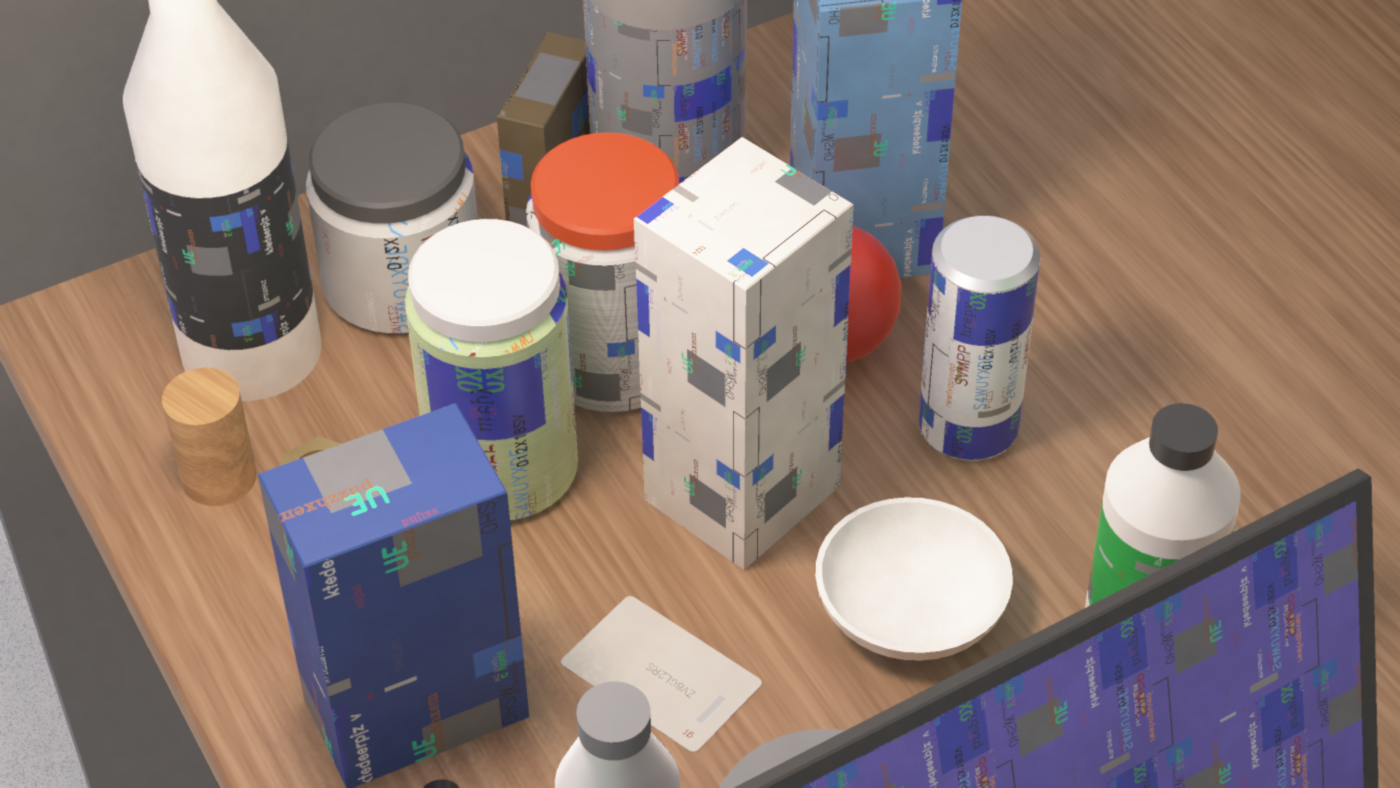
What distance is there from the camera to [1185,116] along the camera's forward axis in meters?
1.545

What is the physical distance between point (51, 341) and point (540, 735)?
382mm

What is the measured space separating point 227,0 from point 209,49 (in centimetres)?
32.8

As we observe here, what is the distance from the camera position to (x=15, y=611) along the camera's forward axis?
2253 mm

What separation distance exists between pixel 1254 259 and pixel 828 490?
299mm

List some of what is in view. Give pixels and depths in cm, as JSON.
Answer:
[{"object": "box", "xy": [742, 348], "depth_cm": 119.8}, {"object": "jar", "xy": [383, 204], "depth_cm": 135.8}]

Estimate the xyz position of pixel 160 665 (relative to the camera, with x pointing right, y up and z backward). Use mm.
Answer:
(-270, -136, -1304)

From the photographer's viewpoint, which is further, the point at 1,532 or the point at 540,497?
the point at 1,532

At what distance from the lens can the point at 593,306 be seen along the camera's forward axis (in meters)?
1.324

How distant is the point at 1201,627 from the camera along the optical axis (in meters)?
1.057

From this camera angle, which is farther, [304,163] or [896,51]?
[304,163]

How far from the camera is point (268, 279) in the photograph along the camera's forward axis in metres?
1.341

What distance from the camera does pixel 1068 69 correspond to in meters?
1.574

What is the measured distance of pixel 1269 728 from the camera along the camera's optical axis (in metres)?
1.107

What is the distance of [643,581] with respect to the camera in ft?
4.313

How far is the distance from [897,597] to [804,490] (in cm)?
7.3

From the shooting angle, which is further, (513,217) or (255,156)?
(513,217)

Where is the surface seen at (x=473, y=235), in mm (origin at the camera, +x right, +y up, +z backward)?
(-110, 77, -1269)
